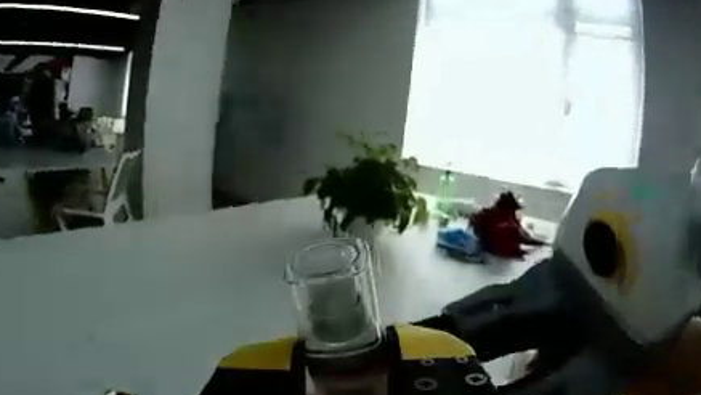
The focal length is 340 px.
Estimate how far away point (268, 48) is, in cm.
342.1
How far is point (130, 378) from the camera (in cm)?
38.5
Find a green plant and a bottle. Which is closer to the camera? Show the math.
Green plant: pixel (366, 190), depth ≈ 104.9 cm
Bottle: pixel (339, 333), depth ≈ 10.5 cm
Compare the depths: 10.5 < 104.9
Closer to the camera: bottle
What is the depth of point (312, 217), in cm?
139.8
